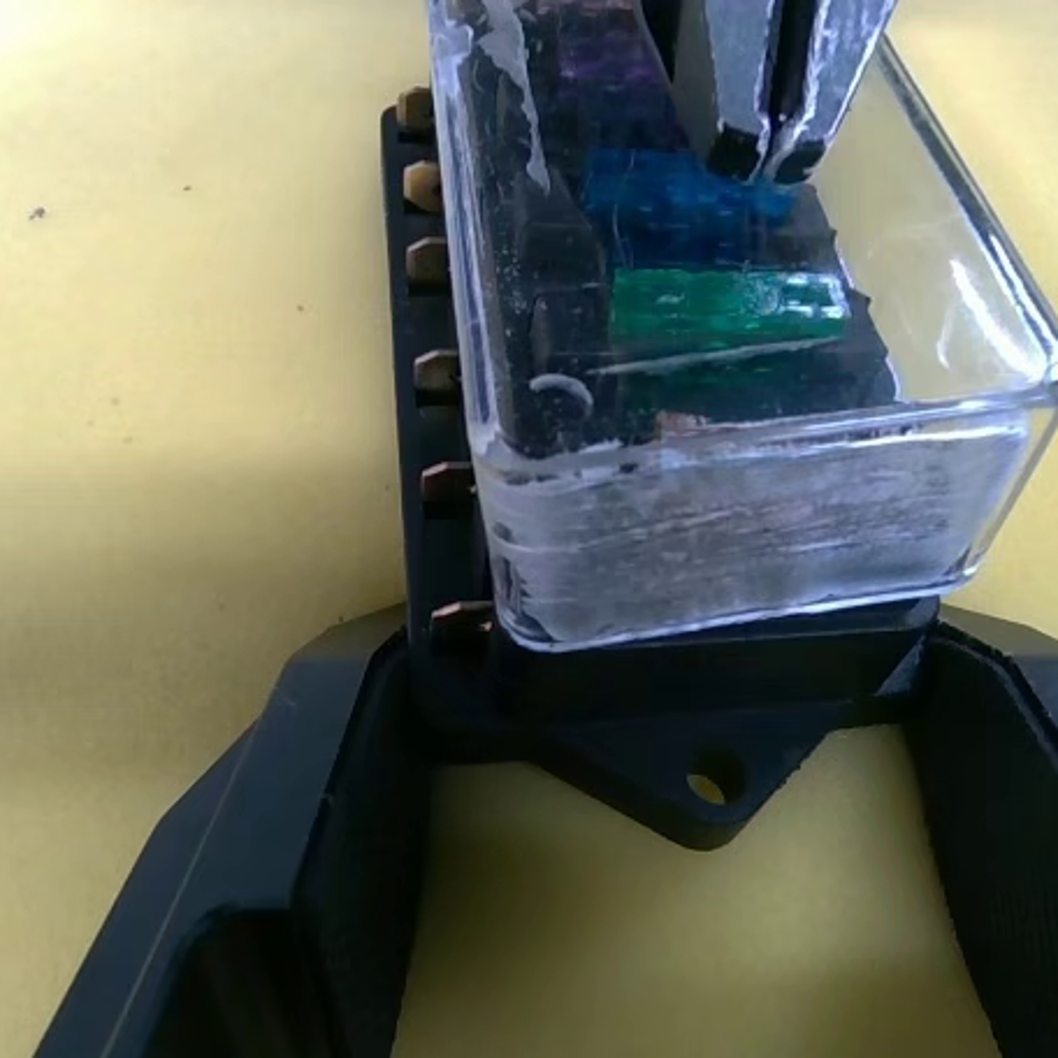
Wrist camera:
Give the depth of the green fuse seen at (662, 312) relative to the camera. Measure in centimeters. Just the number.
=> 7.4
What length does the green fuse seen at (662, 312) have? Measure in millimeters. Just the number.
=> 19
